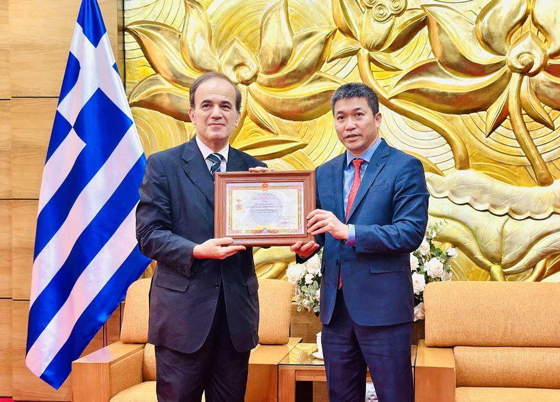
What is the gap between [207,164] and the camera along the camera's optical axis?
2.24 m

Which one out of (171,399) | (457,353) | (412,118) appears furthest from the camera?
(412,118)

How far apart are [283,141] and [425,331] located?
1470mm

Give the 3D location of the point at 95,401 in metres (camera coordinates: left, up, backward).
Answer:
(0.89, -0.97, -2.94)

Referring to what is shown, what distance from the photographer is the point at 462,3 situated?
12.1ft

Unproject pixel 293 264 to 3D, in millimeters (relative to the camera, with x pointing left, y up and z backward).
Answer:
(-84, -398, -3828)

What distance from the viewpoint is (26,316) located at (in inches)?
156

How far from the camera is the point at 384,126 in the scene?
3787mm

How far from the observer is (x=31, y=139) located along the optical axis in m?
3.99

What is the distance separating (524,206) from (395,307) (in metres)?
1.73

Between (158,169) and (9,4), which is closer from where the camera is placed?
(158,169)

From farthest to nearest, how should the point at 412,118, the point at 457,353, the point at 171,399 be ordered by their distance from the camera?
1. the point at 412,118
2. the point at 457,353
3. the point at 171,399

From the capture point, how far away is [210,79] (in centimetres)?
222

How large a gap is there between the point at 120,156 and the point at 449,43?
2.12 metres

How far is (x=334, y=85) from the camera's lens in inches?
151

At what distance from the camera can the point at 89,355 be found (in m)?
3.12

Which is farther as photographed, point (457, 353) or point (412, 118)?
point (412, 118)

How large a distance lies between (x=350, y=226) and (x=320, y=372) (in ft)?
3.36

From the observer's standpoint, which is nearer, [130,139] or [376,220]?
[376,220]

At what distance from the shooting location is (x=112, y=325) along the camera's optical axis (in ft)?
13.0

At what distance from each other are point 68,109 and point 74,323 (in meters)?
1.30

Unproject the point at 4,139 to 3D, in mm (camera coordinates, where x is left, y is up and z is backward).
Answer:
(1875, 420, -4129)

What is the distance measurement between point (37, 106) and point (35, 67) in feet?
0.86
